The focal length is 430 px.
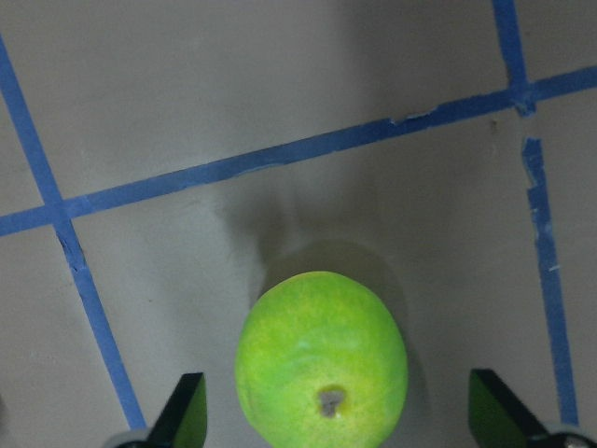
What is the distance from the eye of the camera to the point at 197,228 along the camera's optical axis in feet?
0.728

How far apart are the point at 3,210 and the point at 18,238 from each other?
1.6 cm

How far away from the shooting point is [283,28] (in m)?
0.201

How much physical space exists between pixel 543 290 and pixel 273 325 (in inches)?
5.79

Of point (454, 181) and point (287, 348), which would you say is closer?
point (287, 348)

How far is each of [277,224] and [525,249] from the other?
0.128m

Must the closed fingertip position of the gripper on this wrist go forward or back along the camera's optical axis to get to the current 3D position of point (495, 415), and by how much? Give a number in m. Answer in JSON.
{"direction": "back", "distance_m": 0.036}

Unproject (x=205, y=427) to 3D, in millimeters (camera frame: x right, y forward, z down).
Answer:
(-33, 148, 69)

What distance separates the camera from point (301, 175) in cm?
21.5

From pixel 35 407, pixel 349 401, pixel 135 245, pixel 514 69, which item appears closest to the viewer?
pixel 349 401

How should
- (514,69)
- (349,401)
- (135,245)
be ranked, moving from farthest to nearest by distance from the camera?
(135,245)
(514,69)
(349,401)

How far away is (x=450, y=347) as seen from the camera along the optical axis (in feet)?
0.768

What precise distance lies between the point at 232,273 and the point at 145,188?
0.062 metres

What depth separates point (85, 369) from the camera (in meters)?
0.241

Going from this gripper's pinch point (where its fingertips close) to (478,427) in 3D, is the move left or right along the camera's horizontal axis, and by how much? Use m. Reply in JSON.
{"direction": "right", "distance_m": 0.044}

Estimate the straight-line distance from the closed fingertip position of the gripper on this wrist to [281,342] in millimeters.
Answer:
26

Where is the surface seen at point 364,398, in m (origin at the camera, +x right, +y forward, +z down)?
(0.024, 0.167, 0.067)

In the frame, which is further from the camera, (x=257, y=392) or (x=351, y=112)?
(x=351, y=112)

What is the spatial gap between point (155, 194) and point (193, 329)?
2.97 inches

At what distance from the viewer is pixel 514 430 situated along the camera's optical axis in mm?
113

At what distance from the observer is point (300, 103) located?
208 mm

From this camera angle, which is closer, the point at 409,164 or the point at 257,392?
the point at 257,392

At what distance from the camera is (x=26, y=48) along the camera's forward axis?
0.204 m

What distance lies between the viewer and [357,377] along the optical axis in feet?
0.547

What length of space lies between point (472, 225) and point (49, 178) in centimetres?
21.4

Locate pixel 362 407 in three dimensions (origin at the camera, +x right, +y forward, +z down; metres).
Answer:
(0.024, 0.168, 0.070)

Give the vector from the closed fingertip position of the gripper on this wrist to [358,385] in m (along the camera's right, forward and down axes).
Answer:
(0.010, 0.006, 0.004)
